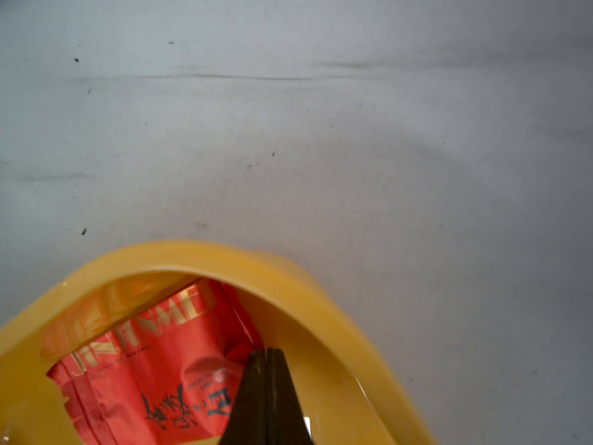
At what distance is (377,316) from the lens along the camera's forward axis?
0.11 m

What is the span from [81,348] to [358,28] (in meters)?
0.17

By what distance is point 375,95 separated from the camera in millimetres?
108

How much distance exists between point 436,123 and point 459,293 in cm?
6.4

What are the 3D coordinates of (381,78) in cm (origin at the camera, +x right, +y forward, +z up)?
(3.4, 10.7, 5.5)

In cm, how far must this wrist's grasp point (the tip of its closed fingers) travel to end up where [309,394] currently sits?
2.7

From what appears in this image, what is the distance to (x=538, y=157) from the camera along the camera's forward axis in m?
0.10

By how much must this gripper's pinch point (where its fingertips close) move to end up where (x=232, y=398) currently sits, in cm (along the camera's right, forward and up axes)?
(-1.2, -1.1, -0.6)

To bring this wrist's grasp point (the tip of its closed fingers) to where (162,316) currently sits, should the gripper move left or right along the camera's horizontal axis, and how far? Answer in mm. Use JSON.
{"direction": "left", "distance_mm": 39}

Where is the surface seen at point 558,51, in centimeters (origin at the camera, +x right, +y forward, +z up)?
(9.4, 10.3, 5.8)

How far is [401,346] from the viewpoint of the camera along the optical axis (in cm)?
11.0

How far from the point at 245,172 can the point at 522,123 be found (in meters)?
0.11

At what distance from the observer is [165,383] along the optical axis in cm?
8.6

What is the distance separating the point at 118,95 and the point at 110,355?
0.372 ft

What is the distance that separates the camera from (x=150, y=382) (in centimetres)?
8.7

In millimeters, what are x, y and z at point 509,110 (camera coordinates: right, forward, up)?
(79, 104, 39)

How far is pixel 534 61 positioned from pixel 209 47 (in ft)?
0.43

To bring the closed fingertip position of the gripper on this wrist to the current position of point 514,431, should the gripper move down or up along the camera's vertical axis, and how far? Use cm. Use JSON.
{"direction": "down", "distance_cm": 2.5}

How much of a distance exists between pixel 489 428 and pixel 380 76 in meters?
0.14

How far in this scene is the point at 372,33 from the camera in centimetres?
10.7

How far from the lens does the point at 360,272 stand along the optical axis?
0.11 metres

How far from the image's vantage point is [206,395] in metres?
0.08
